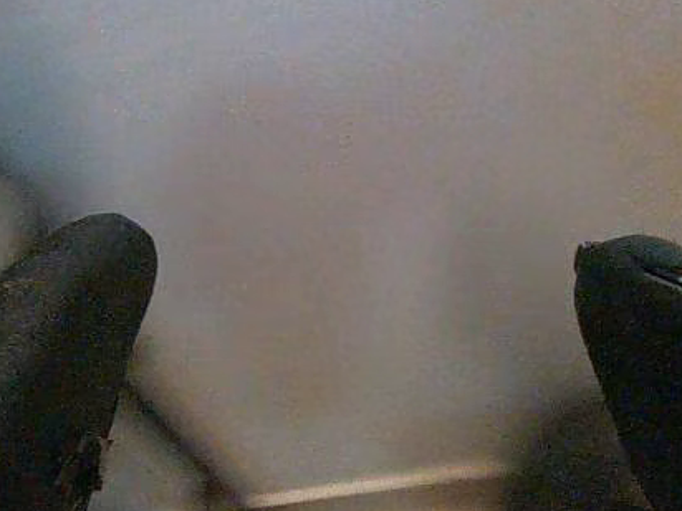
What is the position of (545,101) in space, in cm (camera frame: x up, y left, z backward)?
(9.2, -12.2, -40.2)

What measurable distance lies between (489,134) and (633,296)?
351 mm

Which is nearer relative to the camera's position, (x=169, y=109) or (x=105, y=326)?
(x=105, y=326)

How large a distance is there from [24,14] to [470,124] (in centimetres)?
25.9

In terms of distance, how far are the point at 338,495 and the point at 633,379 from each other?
82.5 cm

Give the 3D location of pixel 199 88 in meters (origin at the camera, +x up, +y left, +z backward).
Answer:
(0.094, 0.080, -0.372)

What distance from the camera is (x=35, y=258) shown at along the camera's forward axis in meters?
0.082

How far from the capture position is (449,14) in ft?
1.139

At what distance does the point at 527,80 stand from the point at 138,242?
33.7 cm

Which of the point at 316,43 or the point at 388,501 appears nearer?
the point at 316,43

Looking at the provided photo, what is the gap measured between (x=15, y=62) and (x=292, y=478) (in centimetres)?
66.0

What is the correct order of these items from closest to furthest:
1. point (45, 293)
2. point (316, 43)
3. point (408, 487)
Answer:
1. point (45, 293)
2. point (316, 43)
3. point (408, 487)

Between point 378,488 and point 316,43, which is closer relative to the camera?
point 316,43

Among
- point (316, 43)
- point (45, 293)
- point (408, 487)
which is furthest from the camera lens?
point (408, 487)

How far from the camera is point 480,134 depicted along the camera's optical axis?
42.0cm

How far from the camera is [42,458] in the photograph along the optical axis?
0.065 metres

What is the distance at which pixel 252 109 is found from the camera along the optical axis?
38.7 cm

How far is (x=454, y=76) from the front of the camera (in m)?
0.381

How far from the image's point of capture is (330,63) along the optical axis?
366mm

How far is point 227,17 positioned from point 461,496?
2.260 feet

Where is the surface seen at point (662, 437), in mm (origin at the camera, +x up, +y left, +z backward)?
(-20, -36, -80)

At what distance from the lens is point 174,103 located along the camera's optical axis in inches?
14.91

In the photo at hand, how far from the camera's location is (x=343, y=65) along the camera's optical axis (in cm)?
36.8
